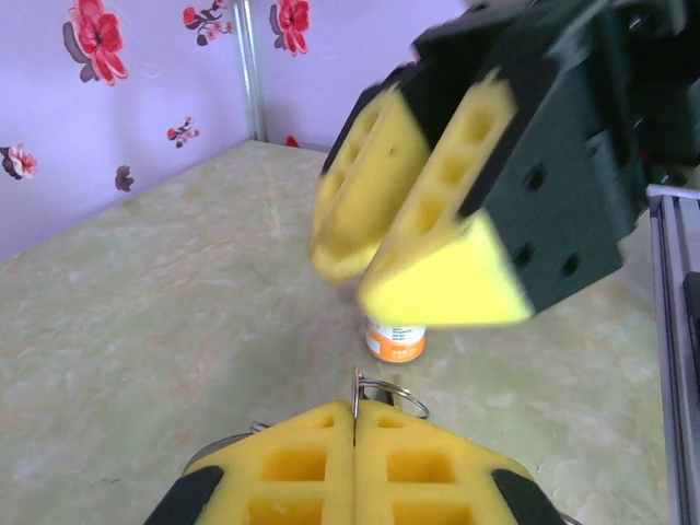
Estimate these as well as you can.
Input: What left-right shift would put the TCP in line with the bottle? A rough figure will do.
Output: Right 0.03 m.
Input: how far forward must the claw go to be level with the bottle
A rough figure will do.
Output: Around 0.21 m.
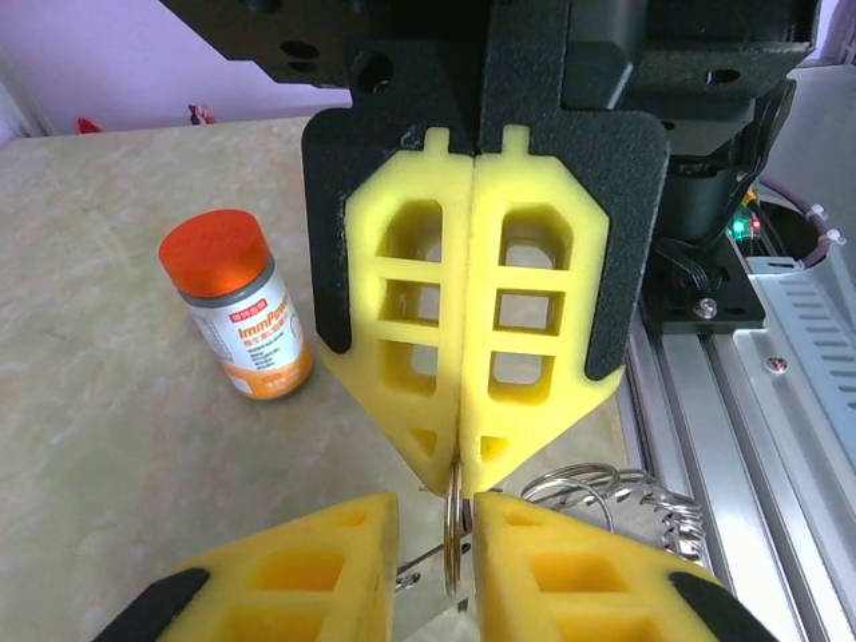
Input: What left-right shift would put the TCP in line with the orange-capped pill bottle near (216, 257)? A rough figure will do.
Output: Left 0.11 m.
Input: how far forward must the claw go to be level with the orange-capped pill bottle
A rough figure will do.
Output: Around 0.17 m.
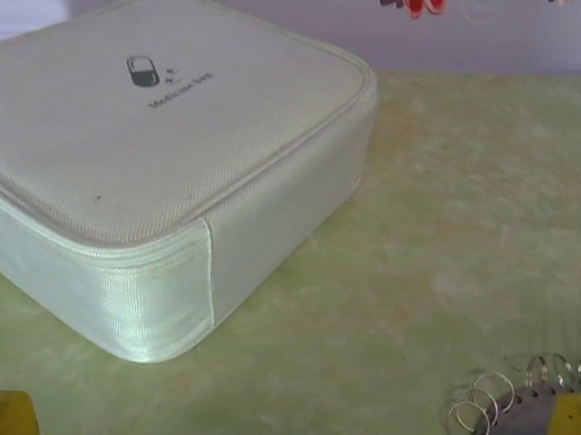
Input: What left-right shift would put the TCP in line with the white box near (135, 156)? A rough figure will do.
Output: Left 0.08 m.
Input: how far forward must the claw go to be level with the white box
A rough figure will do.
Output: Around 0.19 m.
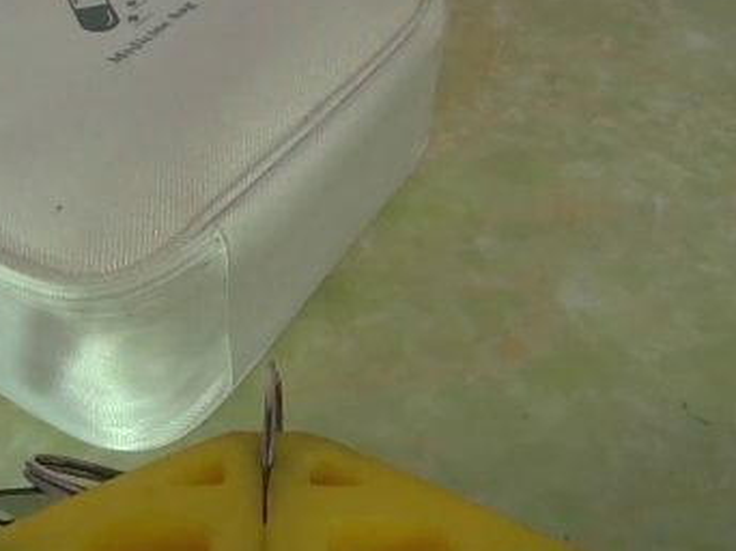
Input: What left-right shift would put the TCP in line with the white square fabric box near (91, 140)? A rough figure will do.
Output: Left 0.06 m.
Input: how far forward must the claw go to be level with the white square fabric box
A rough figure will do.
Output: Around 0.20 m.
